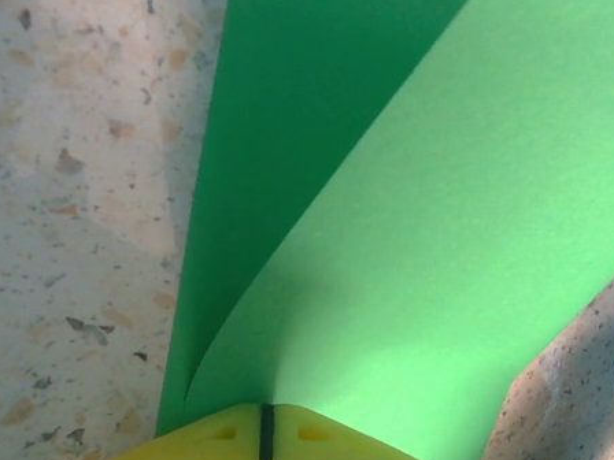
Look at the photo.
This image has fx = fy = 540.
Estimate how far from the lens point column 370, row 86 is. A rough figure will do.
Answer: 8 centimetres
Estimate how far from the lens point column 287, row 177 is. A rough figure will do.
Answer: 8 centimetres
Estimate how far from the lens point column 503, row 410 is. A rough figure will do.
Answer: 15 centimetres
